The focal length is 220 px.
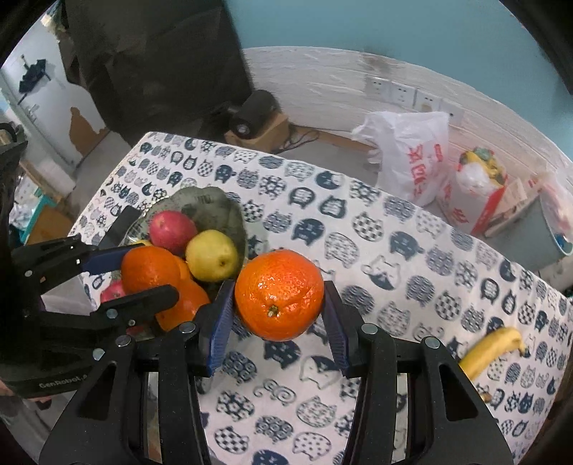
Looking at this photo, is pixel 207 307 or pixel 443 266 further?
pixel 443 266

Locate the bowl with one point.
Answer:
(211, 204)

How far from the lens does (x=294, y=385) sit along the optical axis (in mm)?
194

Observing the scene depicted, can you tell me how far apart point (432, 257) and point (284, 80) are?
2.718 ft

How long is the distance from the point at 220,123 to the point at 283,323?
0.903 meters

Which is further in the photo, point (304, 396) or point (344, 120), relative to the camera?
point (344, 120)

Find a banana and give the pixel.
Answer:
(491,351)

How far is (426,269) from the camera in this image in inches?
8.80

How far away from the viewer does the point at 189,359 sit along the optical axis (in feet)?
0.211

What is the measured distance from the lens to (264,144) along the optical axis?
2.767ft

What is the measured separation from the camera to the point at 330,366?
0.658 feet

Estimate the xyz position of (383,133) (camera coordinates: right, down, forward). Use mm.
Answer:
(307, -283, 542)

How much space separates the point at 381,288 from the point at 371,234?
67 mm

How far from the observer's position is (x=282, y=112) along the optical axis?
0.886 meters

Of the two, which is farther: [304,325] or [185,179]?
[185,179]

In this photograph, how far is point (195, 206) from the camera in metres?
0.362

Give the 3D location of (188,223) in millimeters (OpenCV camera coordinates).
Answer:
(-128, -12, 301)

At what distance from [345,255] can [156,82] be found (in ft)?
2.380

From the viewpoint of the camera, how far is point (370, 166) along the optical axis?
0.776 metres
